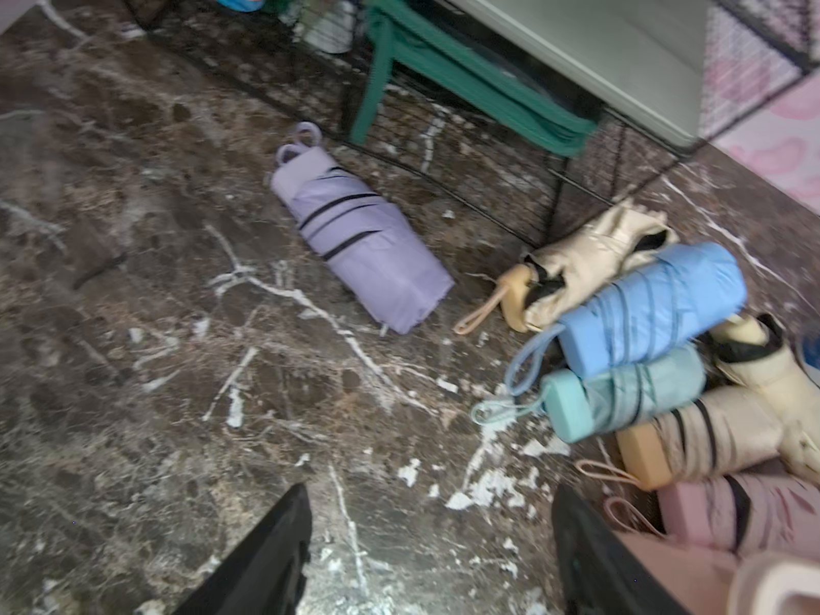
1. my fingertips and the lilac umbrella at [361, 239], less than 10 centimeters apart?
nope
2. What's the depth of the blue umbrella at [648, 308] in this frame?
27.6 centimeters
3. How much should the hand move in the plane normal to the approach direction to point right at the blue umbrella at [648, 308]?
17.5 centimeters to the right, then 3.8 centimeters down
